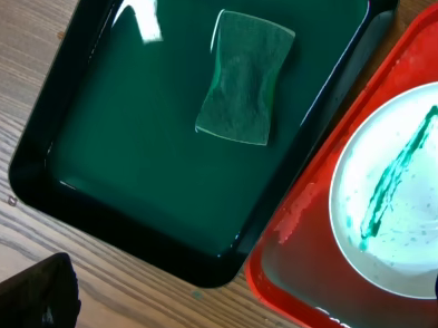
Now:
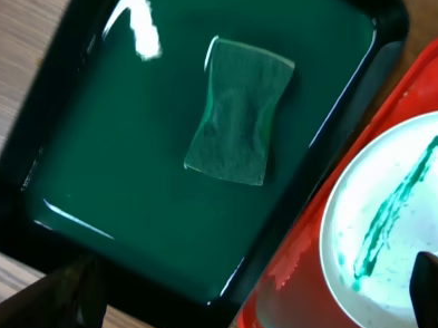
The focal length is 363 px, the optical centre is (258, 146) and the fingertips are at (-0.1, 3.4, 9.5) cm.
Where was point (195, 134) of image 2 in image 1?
[205, 99]
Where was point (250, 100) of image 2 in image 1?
[255, 66]
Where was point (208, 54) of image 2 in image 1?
[216, 25]
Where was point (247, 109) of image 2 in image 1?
[252, 75]
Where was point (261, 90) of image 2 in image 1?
[265, 57]
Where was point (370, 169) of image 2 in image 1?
[373, 137]
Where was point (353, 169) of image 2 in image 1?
[358, 137]
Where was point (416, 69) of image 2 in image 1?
[407, 38]
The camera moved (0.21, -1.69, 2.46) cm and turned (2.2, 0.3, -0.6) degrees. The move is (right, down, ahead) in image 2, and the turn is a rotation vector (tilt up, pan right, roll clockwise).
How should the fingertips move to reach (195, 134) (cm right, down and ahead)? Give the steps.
Match in image 1: (205, 99)
Lens distortion: small
Without the rotation = (205, 99) rotated by (-2.2, -0.3, 0.6) degrees = (204, 113)
Disparity in y = 113 - 134 = -21 px
Pixels from centre = 113 - 146 = -33 px
Depth = (focal length * move down - pixels from centre * move ahead) / disparity = (363 * (-1.69) - (-33) * 2.46) / (-21) = (-613.47 - (-81.18)) / (-21) = -532.29 / (-21) = 25.3 cm
Right of the camera = (x - centre x) * depth / focal length = (195 - 258) * 25.3 / 363 = -4.4 cm
Down from the camera = (y - centre y) * depth / focal length = (134 - 146) * 25.3 / 363 = -0.8 cm
From the fingertips = (right, down, depth) - fingertips = (-4.4, -0.8, 25.3) - (-0.1, 3.4, 9.5) = (-4.3, -4.2, 15.8) cm
Between the fingers? no
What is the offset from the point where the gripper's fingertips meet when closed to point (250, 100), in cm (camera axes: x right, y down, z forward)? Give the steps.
Match in image 1: (255, 66)
Lens distortion: small
Without the rotation = (255, 66) rotated by (-2.2, -0.3, 0.6) degrees = (254, 80)
Disparity in y = 80 - 100 = -20 px
Pixels from centre = 80 - 146 = -66 px
Depth = (focal length * move down - pixels from centre * move ahead) / disparity = (363 * (-1.69) - (-66) * 2.46) / (-20) = (-613.47 - (-162.36)) / (-20) = -451.11 / (-20) = 22.6 cm
Right of the camera = (x - centre x) * depth / focal length = (250 - 258) * 22.6 / 363 = -0.5 cm
Down from the camera = (y - centre y) * depth / focal length = (100 - 146) * 22.6 / 363 = -2.9 cm
From the fingertips = (right, down, depth) - fingertips = (-0.5, -2.9, 22.6) - (-0.1, 3.4, 9.5) = (-0.4, -6.3, 13.1) cm
Between the fingers? no
